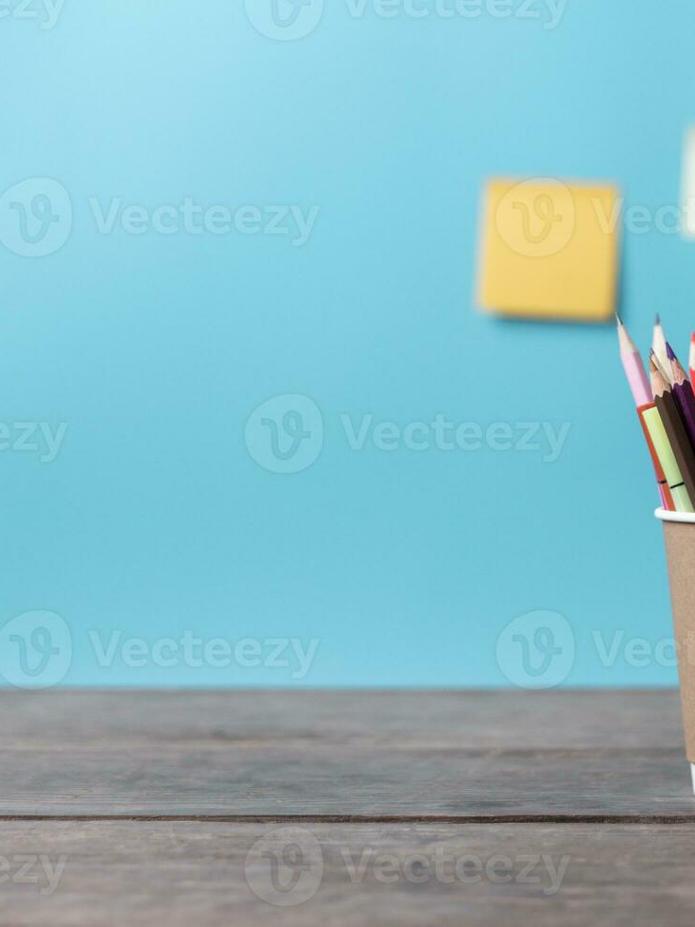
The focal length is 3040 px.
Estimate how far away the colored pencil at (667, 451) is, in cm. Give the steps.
Edge pixels: (645, 403), (685, 512)
Actual size across the view ≈ 4.3 cm
Size in the image = √((685 − 645)² + (512 − 403)²) = 116 px
Depth = focal length × actual size ÷ size in the image = 3040 × 4.3 ÷ 116 = 112.7 cm
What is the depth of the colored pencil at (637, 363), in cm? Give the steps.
Edge pixels: (619, 318), (644, 405)
Actual size across the view ≈ 3.4 cm
Size in the image = √((644 − 619)² + (405 − 318)²) = 91 px
Depth = focal length × actual size ÷ size in the image = 3040 × 3.4 ÷ 91 = 113.6 cm
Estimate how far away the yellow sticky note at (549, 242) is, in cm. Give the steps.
Edge pixels: (479, 250), (619, 250)
Actual size across the view ≈ 6.6 cm
Size in the image = 619 − 479 = 140 px
Depth = focal length × actual size ÷ size in the image = 3040 × 6.6 ÷ 140 = 143.3 cm
